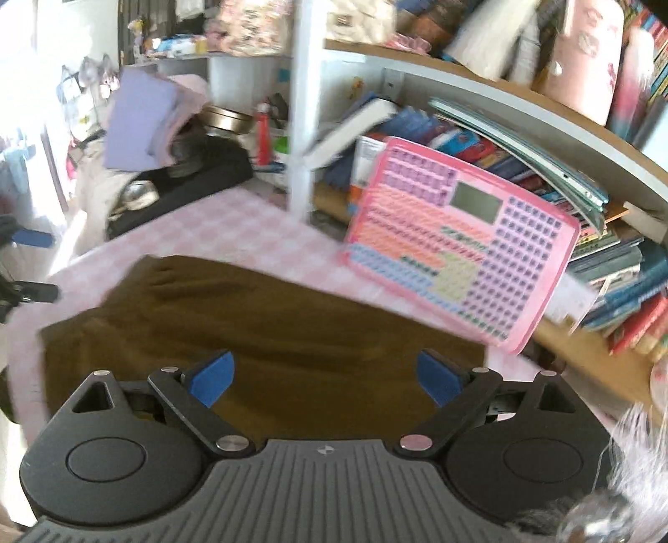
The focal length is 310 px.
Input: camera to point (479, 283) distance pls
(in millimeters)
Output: 390
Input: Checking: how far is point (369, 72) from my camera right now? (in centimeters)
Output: 54.3
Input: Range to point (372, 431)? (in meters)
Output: 0.287
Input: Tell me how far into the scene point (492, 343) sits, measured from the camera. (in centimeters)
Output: 38.9
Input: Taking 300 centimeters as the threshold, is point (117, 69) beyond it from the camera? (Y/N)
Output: N
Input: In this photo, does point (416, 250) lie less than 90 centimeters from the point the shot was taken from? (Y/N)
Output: Y
